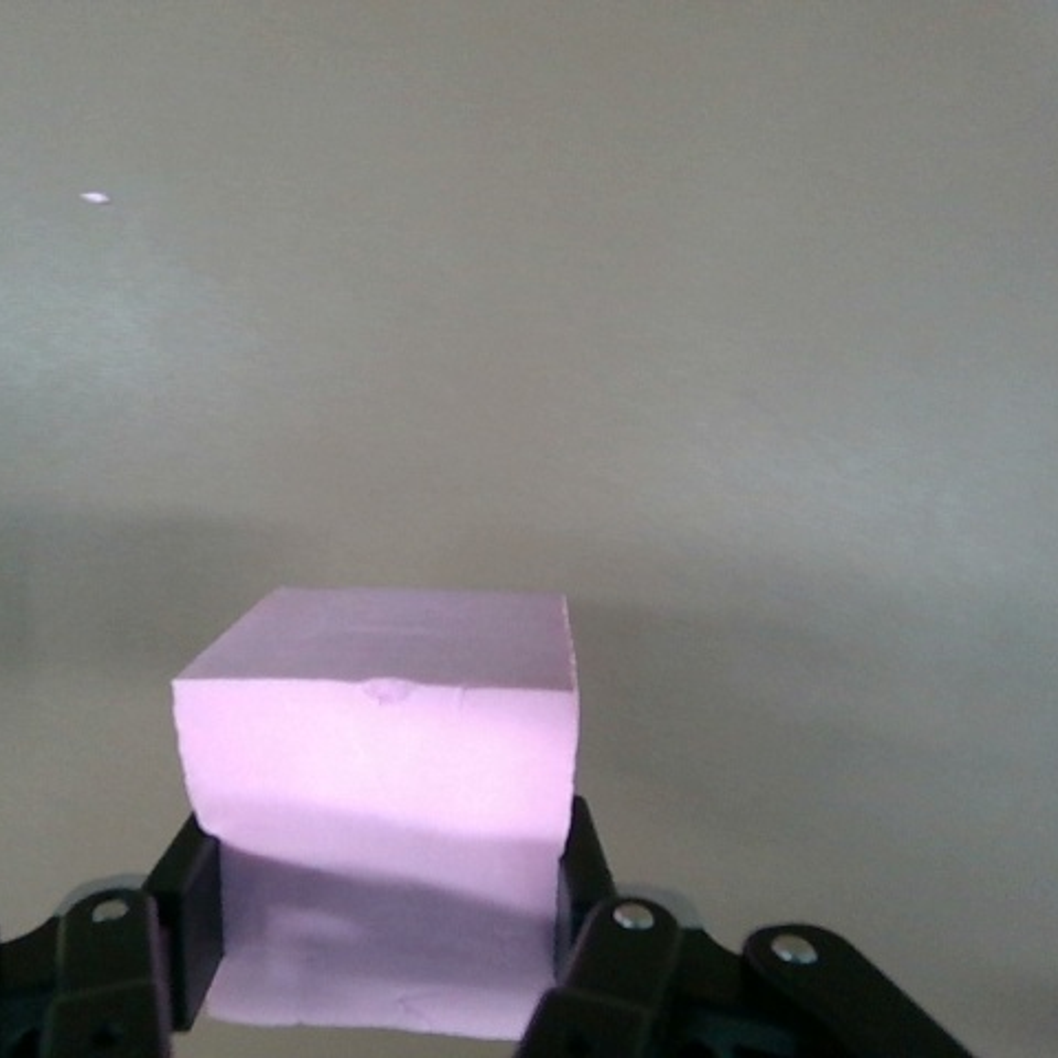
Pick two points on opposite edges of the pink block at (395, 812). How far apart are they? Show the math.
True size ≈ 5.8 cm
Opposite edges: (196, 807), (568, 817)
Apparent size = sqrt((568 - 196)^2 + (817 - 807)^2) = 372 px
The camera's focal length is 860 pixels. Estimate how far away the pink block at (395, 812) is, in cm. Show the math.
Depth = focal length * true size / apparent size = 860 * 5.8 / 372 = 13.4 cm
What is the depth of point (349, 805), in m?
0.131
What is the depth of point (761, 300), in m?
0.340
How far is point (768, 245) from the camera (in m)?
0.338
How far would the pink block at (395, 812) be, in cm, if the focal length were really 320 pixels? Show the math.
Depth = focal length * true size / apparent size = 320 * 5.8 / 372 = 5.0 cm
